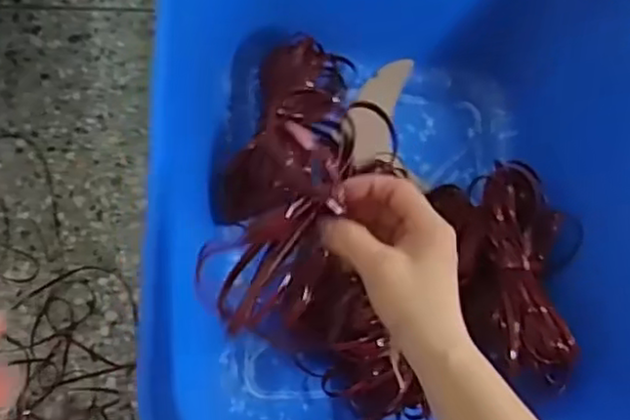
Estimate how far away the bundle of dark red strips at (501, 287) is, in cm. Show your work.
Endpoints: (491, 170), (557, 386)
Real size ~ 24.2 cm
Size in the image = sqrt((557 - 491)**2 + (386 - 170)**2) = 226 px
Focal length ~ 690 px
Depth = focal length * real size / size in the image = 690 * 24.2 / 226 = 73.9 cm
